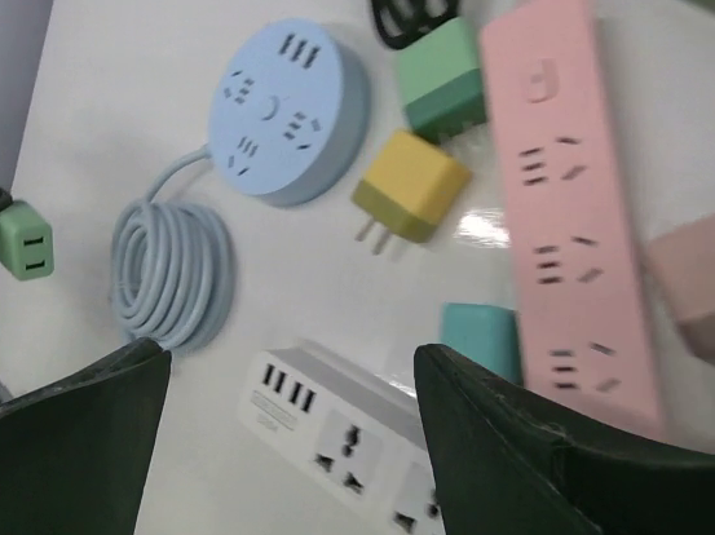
Suppose a light puff of air blows the green plug seen at [21, 233] slightly toward the camera's left. Do the green plug seen at [21, 233] and the round blue socket hub end up further apart or closer together?
Further apart
To move the green plug seen at [21, 233] off the picture by the shortest route, should it be slid left or right?
Left
Would lifting the teal plug seen at [480, 332] straight up in the picture leave it on the left side of the image?
No
Would a coin placed midway between the teal plug seen at [480, 332] and the white power strip be on the left of the white power strip in the photo?
No
Trimming the picture strip by strip from its bottom, does the yellow plug seen at [409, 190] survive longer than the white power strip?
Yes
If the round blue socket hub stays put and the yellow plug seen at [409, 190] is nudged so they separate, which way is the yellow plug seen at [409, 190] nudged, right or left, as the camera sees it?
Right
